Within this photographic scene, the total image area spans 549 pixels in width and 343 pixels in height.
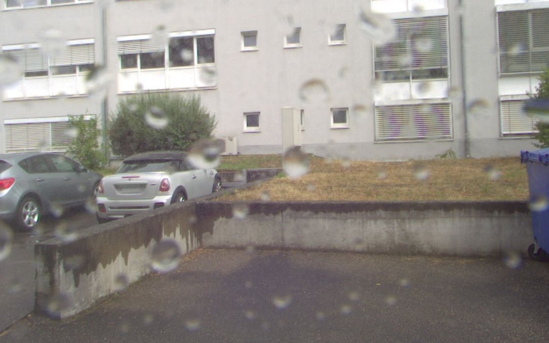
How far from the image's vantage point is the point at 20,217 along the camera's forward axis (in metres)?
8.97

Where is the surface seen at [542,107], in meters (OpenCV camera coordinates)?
(7.68, -1.78, 14.45)

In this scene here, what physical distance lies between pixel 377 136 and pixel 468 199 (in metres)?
11.9

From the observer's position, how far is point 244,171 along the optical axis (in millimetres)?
13532

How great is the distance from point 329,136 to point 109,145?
841cm

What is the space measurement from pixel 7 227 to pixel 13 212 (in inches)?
43.9

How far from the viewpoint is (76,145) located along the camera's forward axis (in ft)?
57.1

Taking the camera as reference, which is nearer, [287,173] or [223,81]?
[287,173]

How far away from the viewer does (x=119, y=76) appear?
19585 mm

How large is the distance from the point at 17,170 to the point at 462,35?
50.7ft

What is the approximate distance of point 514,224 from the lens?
611 centimetres

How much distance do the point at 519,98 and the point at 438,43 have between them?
427 cm

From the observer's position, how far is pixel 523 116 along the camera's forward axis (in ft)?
58.5

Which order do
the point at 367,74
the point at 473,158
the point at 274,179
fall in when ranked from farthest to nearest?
the point at 367,74 → the point at 473,158 → the point at 274,179

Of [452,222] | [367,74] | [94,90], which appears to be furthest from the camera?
[94,90]

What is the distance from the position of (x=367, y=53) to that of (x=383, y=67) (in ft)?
2.83

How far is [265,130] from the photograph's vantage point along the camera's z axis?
62.1 ft

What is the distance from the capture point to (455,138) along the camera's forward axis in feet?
59.5

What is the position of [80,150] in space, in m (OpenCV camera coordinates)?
(-7.22, -0.72, 17.67)

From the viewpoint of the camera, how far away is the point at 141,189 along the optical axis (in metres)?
8.96

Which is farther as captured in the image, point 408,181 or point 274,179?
point 274,179

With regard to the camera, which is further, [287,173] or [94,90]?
[94,90]

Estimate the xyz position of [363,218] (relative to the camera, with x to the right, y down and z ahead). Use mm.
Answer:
(1145, 582, 6487)
